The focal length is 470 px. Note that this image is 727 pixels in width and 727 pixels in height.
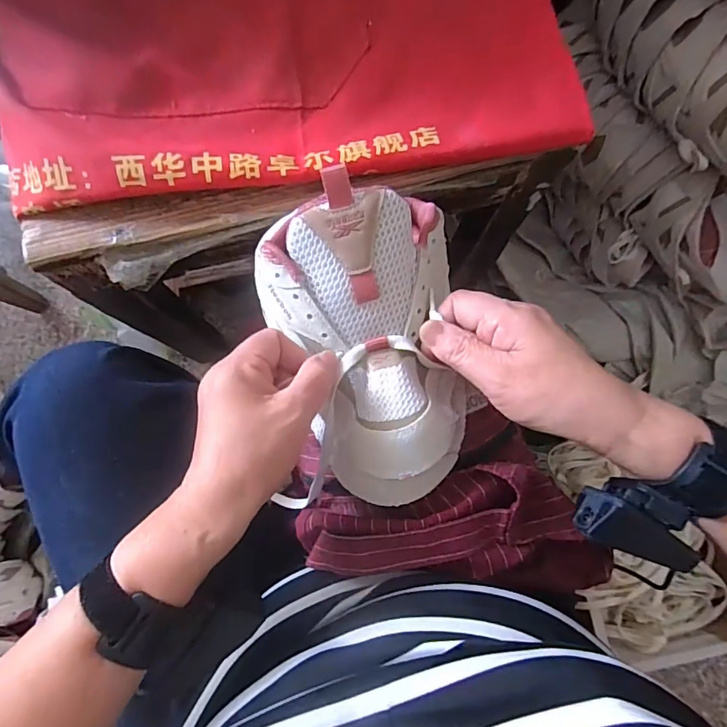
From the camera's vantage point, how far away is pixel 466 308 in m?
0.301

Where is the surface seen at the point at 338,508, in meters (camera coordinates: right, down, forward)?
(-0.021, 0.118, 0.379)

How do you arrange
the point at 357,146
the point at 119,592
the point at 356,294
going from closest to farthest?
the point at 119,592
the point at 356,294
the point at 357,146

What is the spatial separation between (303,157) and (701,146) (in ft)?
1.510

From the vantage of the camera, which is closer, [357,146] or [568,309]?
[357,146]

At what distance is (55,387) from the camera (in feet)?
1.103

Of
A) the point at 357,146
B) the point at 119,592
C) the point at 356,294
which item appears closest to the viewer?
the point at 119,592

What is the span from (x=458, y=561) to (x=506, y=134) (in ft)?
1.011

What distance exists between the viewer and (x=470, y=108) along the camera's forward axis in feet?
1.180

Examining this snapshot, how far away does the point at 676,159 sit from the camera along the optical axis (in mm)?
583

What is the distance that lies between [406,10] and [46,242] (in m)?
0.325

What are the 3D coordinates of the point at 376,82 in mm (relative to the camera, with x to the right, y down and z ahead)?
(9, -214, 367)

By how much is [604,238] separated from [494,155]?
0.460 meters

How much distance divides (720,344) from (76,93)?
2.995ft

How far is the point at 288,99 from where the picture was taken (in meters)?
0.361

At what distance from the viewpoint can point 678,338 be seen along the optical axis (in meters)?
0.755

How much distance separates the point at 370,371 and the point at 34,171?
0.913ft

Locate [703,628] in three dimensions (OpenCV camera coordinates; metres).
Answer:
(0.451, 0.352, 0.625)

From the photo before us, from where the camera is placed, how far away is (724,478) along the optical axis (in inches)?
9.83

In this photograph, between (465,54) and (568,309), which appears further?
(568,309)

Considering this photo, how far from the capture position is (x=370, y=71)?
36.7 cm

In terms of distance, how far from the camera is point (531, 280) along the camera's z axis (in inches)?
29.88

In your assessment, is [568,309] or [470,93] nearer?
[470,93]
